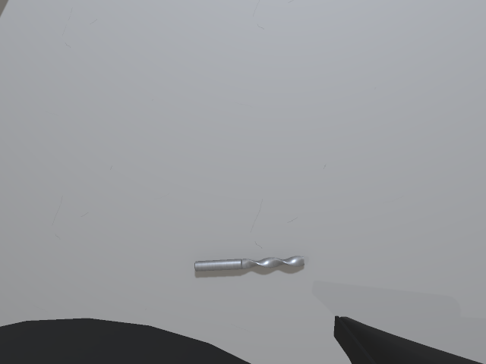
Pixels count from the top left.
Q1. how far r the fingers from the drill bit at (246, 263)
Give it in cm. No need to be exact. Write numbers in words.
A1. Sixteen centimetres

